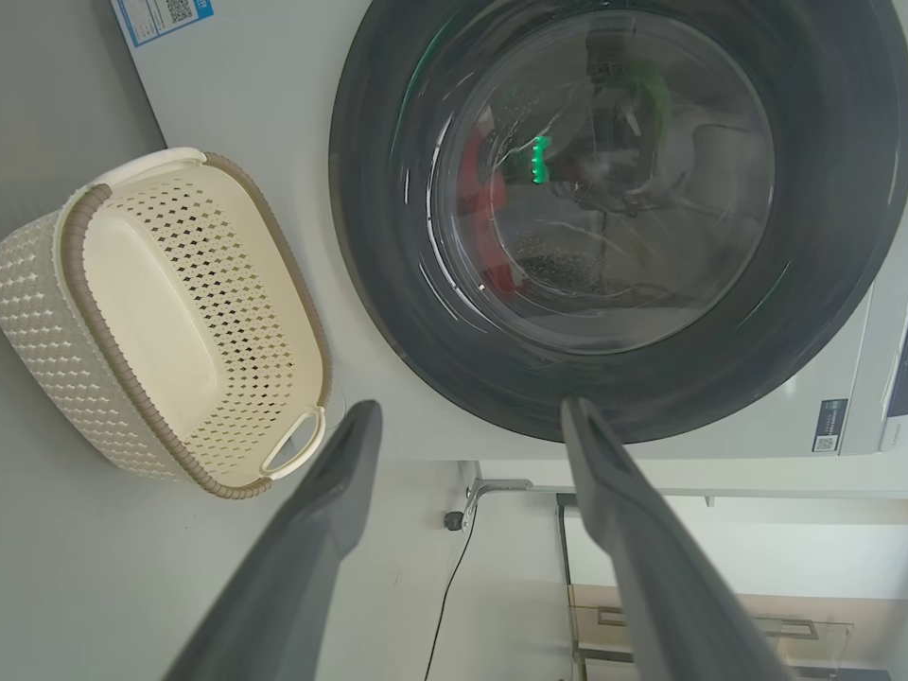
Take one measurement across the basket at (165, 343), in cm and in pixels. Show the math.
True size: about 22.2 cm
Edges: (62, 410), (293, 262)
Size in pixels = sqrt((293 - 62)^2 + (410 - 262)^2) = 274 px
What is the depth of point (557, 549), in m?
2.98
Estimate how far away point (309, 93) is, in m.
0.39
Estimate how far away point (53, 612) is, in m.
0.36
